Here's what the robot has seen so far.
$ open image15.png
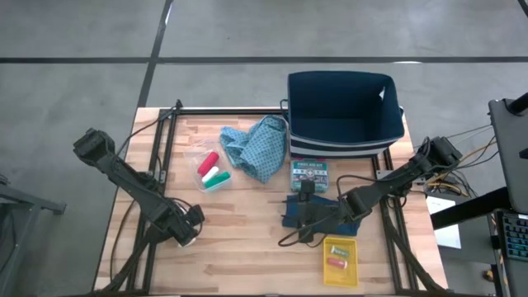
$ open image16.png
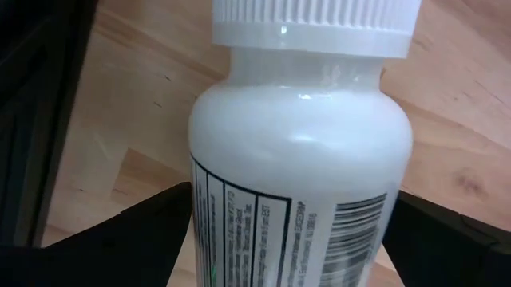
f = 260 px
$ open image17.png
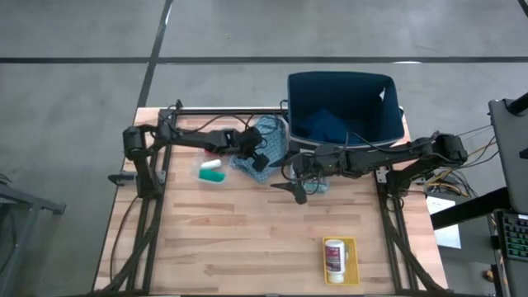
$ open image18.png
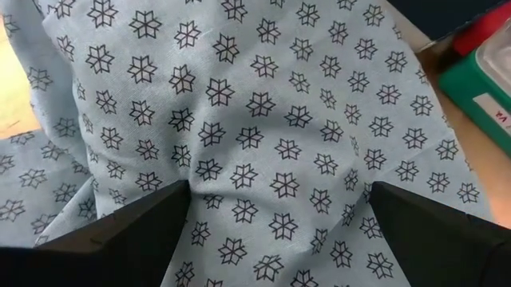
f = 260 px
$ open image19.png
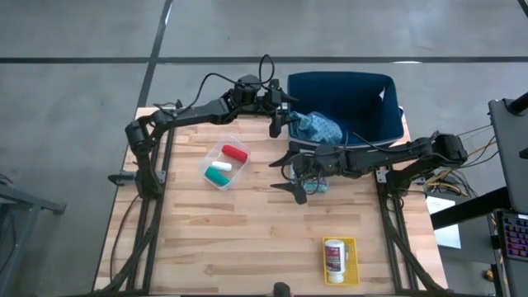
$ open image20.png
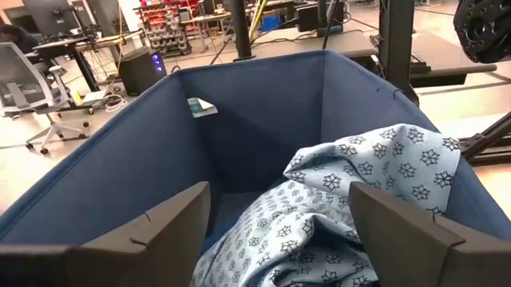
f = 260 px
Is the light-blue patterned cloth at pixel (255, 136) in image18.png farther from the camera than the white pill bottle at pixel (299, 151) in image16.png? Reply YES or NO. YES
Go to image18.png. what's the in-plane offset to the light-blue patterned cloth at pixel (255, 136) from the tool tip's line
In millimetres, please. left 11 millimetres, then up 23 millimetres
